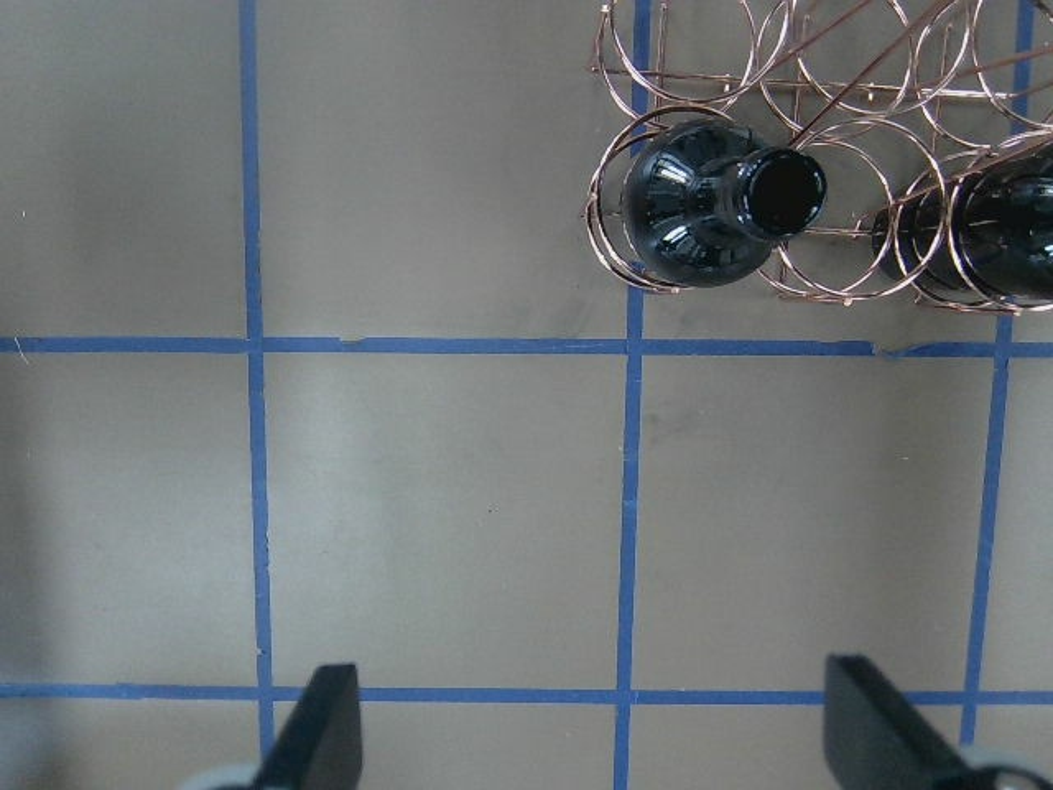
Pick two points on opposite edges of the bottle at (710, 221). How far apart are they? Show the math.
Actual size ≈ 6.7 cm
Opposite edges: (682, 283), (751, 132)
Size in the image = sqrt((751 - 682)^2 + (283 - 132)^2) = 166 px
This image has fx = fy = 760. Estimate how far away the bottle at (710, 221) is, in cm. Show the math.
Distance from the camera = focal length * actual size / size in the image = 760 * 6.7 / 166 = 30.7 cm
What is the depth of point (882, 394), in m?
0.489
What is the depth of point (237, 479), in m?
0.499
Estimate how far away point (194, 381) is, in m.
0.491
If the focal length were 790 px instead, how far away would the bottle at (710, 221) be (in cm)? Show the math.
Distance from the camera = focal length * actual size / size in the image = 790 * 6.7 / 166 = 31.9 cm
